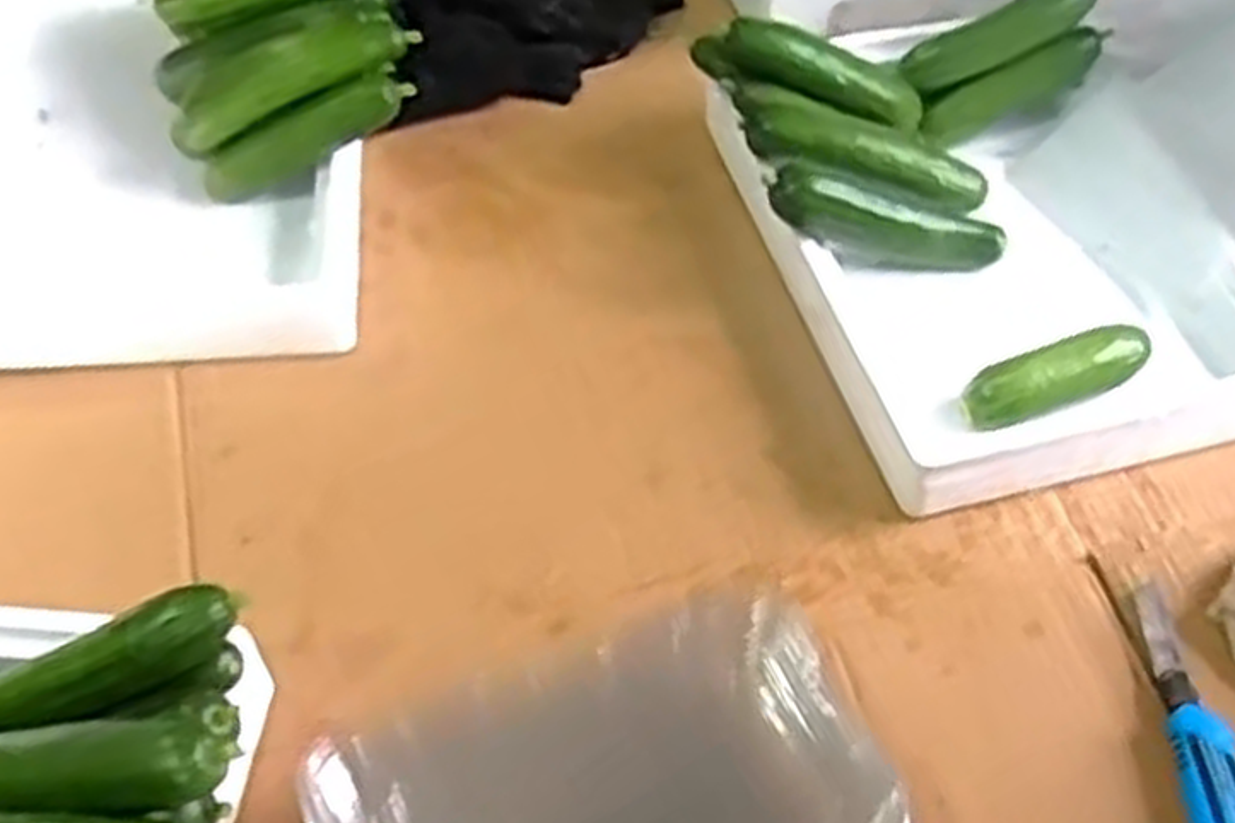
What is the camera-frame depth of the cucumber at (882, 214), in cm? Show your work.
Edges: (768, 181), (997, 261)
Real span parallel to the image plane ≈ 14.3 cm
Span in pixels = sqrt((997 - 768)^2 + (261 - 181)^2) = 243 px
Focal length ≈ 1300 px
Distance = focal length * real span / span in pixels = 1300 * 14.3 / 243 = 76.5 cm
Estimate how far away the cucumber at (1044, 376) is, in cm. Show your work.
Edges: (962, 408), (1151, 342)
Real span parallel to the image plane ≈ 11.2 cm
Span in pixels = sqrt((1151 - 962)^2 + (408 - 342)^2) = 200 px
Distance = focal length * real span / span in pixels = 1300 * 11.2 / 200 = 72.8 cm
